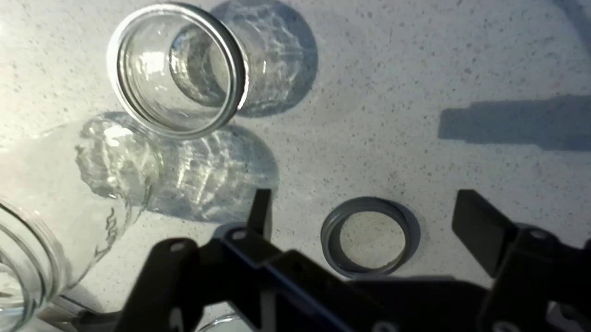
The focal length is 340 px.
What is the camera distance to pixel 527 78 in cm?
28.0

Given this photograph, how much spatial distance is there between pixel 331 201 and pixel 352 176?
1.28 inches

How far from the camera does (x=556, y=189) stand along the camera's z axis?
0.315 m

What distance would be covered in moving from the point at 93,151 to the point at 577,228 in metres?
0.458

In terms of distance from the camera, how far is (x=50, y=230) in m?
0.186

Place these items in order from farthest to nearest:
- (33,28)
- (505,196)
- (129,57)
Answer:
1. (505,196)
2. (33,28)
3. (129,57)

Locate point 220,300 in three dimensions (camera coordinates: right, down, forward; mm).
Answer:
(-26, 46, 116)

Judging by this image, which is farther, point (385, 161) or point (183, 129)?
point (385, 161)

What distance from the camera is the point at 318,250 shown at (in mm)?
353

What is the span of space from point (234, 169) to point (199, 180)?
0.037 metres

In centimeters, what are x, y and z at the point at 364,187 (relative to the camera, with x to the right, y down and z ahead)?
(6.3, 1.9, 32.3)

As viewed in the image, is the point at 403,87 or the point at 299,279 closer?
the point at 299,279

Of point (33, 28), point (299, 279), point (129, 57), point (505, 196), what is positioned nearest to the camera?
point (299, 279)

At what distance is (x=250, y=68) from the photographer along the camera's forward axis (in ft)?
0.936

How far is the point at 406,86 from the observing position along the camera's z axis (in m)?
0.286

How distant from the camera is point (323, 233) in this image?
332 millimetres

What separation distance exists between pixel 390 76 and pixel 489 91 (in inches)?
3.32

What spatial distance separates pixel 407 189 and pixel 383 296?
24.7 cm

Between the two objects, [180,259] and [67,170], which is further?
[67,170]

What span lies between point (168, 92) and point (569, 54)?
33.2cm

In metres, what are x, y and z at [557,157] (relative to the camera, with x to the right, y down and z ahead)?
(0.232, -0.009, 0.304)

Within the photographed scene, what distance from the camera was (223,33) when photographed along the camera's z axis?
0.701ft

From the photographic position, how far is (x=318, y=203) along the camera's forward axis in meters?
0.332
